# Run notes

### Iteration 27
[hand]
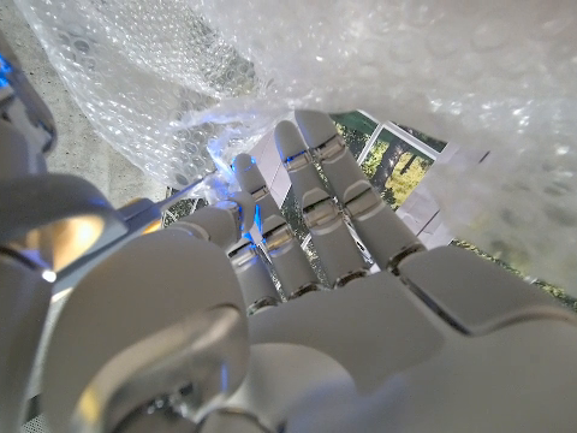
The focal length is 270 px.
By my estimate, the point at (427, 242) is 51 centimeters from the camera.

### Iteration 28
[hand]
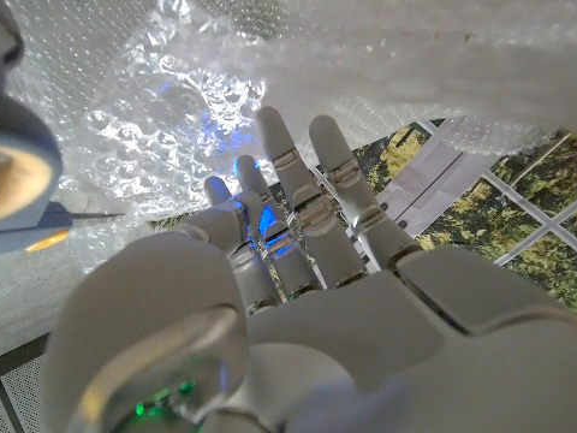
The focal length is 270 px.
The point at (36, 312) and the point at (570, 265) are 166 centimeters apart.
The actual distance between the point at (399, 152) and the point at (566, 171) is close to 23 centimeters.

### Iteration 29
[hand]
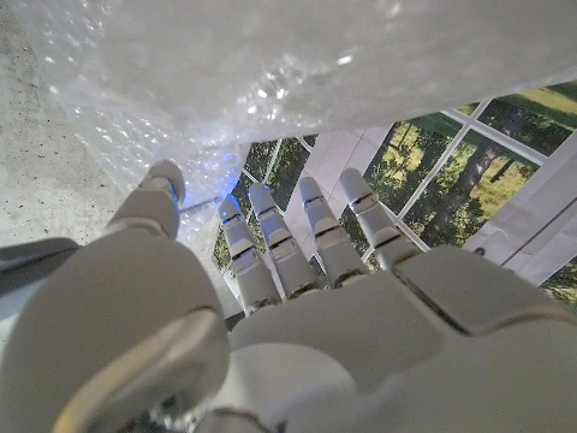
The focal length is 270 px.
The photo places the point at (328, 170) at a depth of 67 centimeters.

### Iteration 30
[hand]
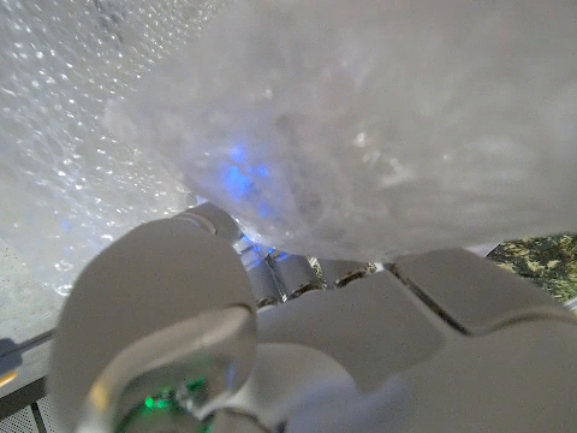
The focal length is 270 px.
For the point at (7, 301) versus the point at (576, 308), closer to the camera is the point at (576, 308).
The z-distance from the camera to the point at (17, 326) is 88 centimeters.
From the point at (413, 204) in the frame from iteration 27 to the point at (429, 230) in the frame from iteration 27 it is 5 centimeters.
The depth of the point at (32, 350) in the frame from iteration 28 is 113 centimeters.
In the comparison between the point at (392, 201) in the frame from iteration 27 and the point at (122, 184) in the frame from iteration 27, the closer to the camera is the point at (392, 201) in the frame from iteration 27.
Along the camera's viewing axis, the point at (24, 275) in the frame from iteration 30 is 79 centimeters out.
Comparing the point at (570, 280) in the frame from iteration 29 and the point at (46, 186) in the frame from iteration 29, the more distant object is the point at (46, 186) in the frame from iteration 29.
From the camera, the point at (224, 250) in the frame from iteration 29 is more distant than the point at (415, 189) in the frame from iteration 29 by 49 centimeters.
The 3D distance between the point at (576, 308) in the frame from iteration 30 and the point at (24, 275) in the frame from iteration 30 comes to 130 centimeters.
